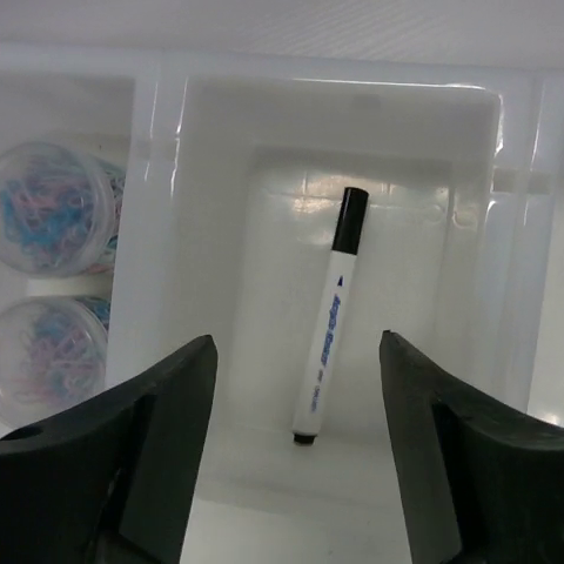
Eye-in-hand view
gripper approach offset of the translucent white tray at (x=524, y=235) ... 2.1 cm
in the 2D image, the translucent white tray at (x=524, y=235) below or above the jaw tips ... above
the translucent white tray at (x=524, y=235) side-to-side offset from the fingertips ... right: 7.0 cm
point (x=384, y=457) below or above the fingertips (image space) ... below
